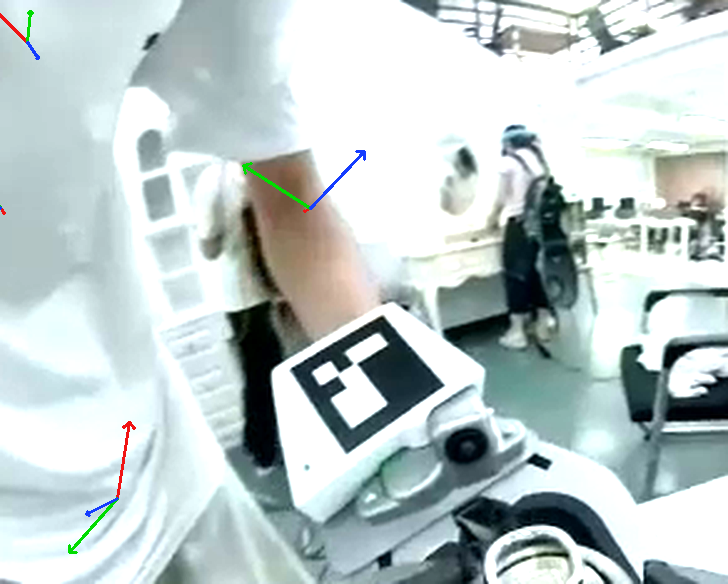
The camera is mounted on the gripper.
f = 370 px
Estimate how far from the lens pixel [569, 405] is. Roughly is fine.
Close to 163 cm.
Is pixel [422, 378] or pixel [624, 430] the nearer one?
Pixel [422, 378], it seems.
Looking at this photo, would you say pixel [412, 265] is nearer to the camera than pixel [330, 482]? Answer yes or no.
No
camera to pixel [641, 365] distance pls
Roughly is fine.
Roughly 92 cm.
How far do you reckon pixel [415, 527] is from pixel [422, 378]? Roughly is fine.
About 6 cm apart.
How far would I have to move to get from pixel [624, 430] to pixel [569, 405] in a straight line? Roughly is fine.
Approximately 35 cm.
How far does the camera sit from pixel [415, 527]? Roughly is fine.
13 cm, roughly.
